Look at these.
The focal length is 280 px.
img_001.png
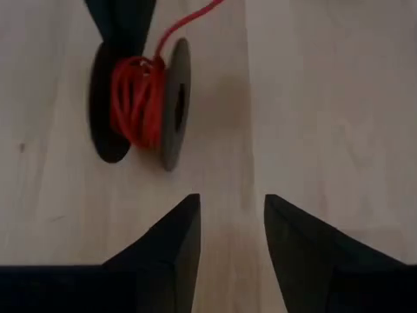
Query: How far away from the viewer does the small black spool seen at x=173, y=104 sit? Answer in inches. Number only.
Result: 5.7
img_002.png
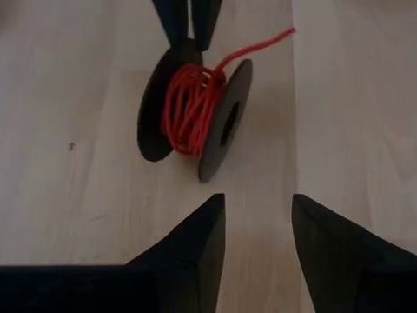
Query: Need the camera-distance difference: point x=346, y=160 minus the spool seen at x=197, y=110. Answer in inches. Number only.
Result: 1.3
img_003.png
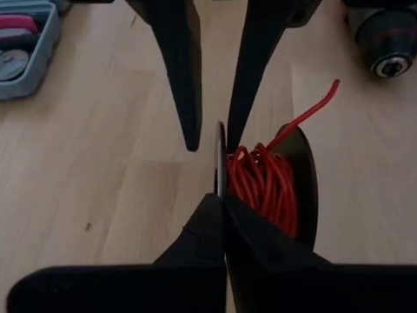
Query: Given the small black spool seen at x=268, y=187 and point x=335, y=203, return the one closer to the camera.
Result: small black spool seen at x=268, y=187
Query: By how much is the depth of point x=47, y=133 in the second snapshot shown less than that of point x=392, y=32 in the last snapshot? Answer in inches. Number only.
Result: 1.3
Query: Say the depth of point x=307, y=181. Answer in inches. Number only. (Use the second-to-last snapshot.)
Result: 6.5
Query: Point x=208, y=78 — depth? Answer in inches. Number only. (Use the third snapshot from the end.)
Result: 7.5
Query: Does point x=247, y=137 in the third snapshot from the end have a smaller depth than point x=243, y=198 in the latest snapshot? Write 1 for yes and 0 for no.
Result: 0
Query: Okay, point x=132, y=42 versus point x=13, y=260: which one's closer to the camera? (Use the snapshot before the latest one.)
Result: point x=13, y=260
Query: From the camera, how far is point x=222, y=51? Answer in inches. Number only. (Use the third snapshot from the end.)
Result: 7.8
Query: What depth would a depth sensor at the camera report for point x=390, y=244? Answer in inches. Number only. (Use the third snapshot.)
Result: 7.2
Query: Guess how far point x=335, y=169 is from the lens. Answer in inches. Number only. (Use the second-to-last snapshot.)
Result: 6.6
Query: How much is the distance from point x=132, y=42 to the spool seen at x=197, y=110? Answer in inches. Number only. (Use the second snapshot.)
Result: 4.3
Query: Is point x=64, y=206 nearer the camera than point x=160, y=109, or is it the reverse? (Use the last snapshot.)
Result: point x=64, y=206
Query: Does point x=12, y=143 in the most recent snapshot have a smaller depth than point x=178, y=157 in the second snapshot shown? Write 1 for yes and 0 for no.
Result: 0
